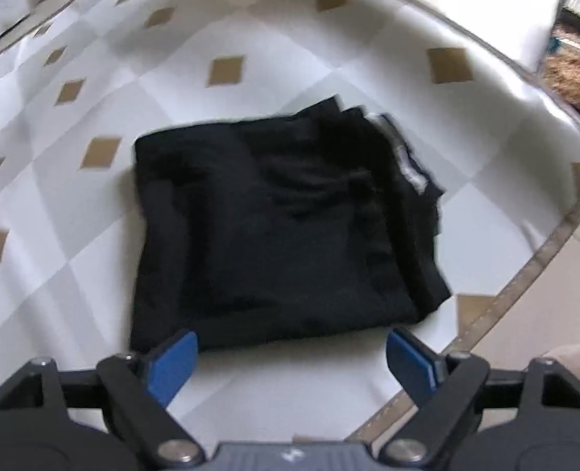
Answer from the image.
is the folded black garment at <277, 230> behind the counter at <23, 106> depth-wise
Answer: no
